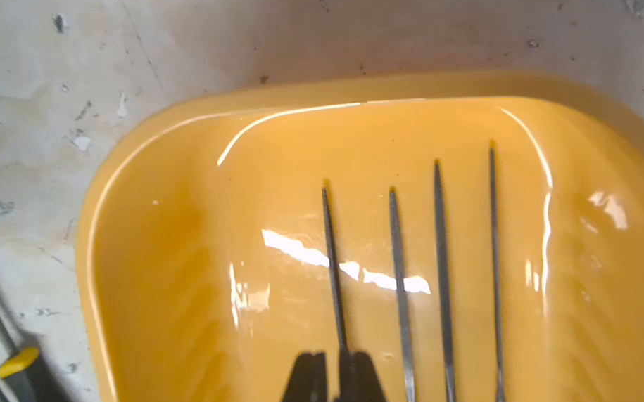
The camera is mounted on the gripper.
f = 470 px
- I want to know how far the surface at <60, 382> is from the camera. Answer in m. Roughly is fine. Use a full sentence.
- The distance between the lens and the surface at <60, 382> is 0.25 m.
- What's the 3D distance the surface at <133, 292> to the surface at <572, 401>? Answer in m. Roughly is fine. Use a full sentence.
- The actual distance between the surface at <133, 292> and the surface at <572, 401> is close to 0.17 m.
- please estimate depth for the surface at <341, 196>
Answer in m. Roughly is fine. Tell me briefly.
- The camera depth at the surface at <341, 196> is 0.19 m.
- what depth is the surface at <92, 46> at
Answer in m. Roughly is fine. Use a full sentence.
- The photo places the surface at <92, 46> at a depth of 0.18 m.
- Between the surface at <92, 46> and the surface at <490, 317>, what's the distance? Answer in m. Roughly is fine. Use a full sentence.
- A straight line from the surface at <92, 46> to the surface at <490, 317> would be 0.19 m long.
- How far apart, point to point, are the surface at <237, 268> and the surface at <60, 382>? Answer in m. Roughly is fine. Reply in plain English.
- Straight-line distance, the surface at <237, 268> to the surface at <60, 382>: 0.11 m.
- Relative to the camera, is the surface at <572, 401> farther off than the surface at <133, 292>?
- yes
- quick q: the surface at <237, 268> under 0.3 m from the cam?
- yes
